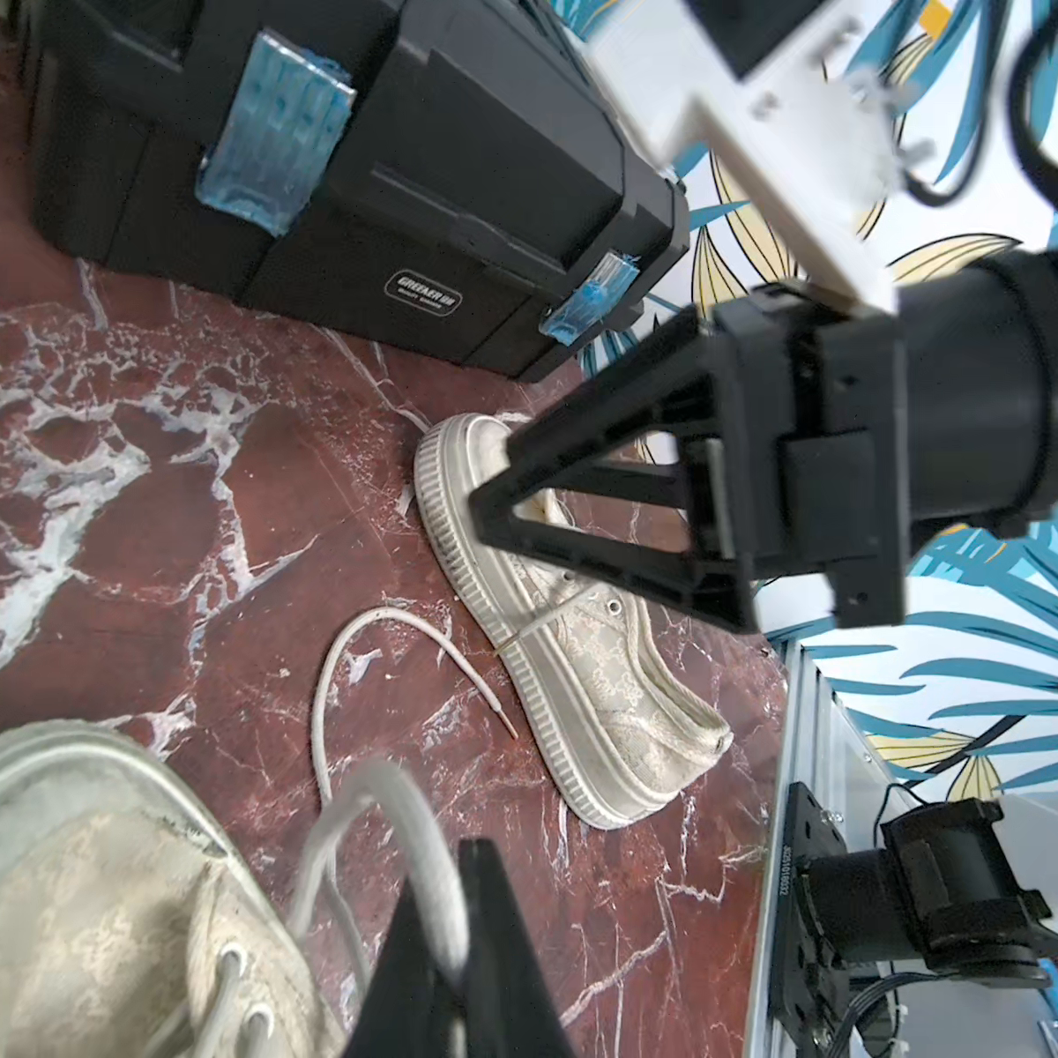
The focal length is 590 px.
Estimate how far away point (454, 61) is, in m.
0.266
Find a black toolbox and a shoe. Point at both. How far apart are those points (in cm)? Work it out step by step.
Black toolbox: pixel (486, 185), depth ~ 32.8 cm
Shoe: pixel (627, 733), depth ~ 31.9 cm
Gap across the image ~ 29.1 cm
Depth gap = 32.8 - 31.9 = 0.9 cm
Straight-line distance = sqrt(gap across the image**2 + depth gap**2) = sqrt(29.1**2 + 0.9**2) = 29.1 cm
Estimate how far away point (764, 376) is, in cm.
12.4
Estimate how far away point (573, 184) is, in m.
0.352
